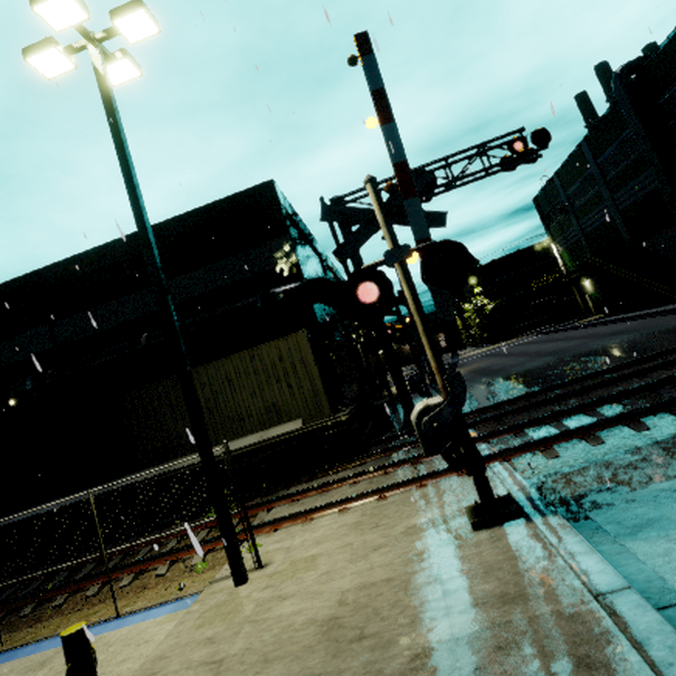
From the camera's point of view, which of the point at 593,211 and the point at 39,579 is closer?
the point at 39,579

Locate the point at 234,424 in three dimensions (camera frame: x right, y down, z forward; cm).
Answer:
(-307, 246, 1491)

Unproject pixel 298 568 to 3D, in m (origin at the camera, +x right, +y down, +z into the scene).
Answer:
(-0.61, 3.38, 7.77)

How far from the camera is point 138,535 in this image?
14.9 metres

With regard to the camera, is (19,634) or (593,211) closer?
(19,634)

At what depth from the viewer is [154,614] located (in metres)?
8.20

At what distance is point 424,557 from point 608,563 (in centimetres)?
228

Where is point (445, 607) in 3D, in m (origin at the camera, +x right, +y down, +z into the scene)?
(1.06, 2.64, 5.26)

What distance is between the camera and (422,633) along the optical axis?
4933 mm

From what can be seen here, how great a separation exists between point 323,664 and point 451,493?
4435mm

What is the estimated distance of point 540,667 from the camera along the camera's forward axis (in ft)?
13.0

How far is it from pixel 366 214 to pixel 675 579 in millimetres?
5657

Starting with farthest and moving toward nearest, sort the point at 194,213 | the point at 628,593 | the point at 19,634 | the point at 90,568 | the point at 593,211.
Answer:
the point at 593,211 > the point at 194,213 > the point at 90,568 > the point at 19,634 > the point at 628,593

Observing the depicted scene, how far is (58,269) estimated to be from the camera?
20705mm

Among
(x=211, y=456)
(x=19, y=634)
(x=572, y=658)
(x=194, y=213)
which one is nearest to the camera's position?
(x=572, y=658)

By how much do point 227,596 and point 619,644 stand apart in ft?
17.8

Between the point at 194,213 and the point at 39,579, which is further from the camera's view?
the point at 194,213

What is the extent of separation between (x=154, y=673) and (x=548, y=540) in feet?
15.4

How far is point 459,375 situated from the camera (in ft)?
22.8

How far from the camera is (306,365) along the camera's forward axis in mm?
14729

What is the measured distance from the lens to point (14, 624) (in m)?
10.4

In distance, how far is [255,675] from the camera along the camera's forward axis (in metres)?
5.19

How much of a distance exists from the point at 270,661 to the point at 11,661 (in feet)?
18.6
